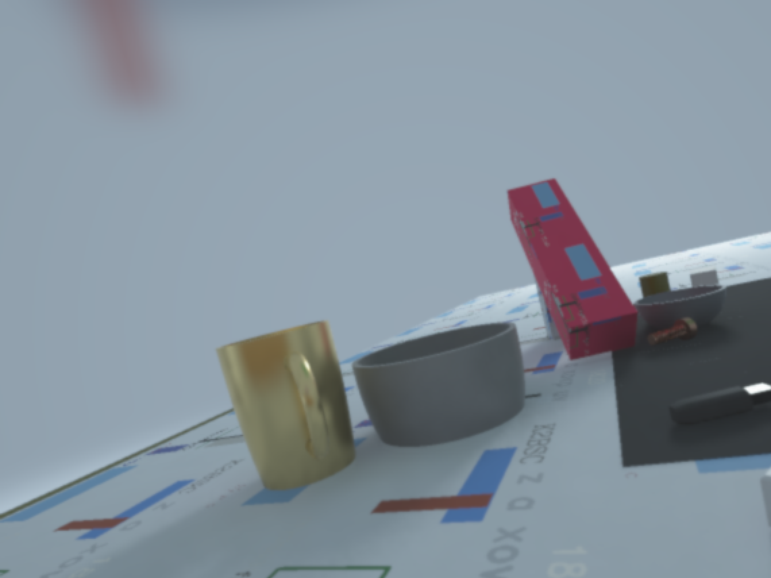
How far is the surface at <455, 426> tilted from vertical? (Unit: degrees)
13
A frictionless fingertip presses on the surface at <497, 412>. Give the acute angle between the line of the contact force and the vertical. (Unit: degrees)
77
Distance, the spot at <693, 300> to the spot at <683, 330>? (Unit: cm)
3.4
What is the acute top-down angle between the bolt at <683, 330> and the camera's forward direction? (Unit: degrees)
78
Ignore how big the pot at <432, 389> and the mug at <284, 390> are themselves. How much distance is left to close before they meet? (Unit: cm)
1.0
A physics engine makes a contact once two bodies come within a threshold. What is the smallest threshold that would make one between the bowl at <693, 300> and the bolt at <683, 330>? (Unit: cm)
1.2
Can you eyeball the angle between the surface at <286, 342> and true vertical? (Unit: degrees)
0
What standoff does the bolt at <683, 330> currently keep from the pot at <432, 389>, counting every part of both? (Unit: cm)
12.4
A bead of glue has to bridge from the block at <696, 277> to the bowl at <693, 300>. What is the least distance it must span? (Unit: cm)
17.4
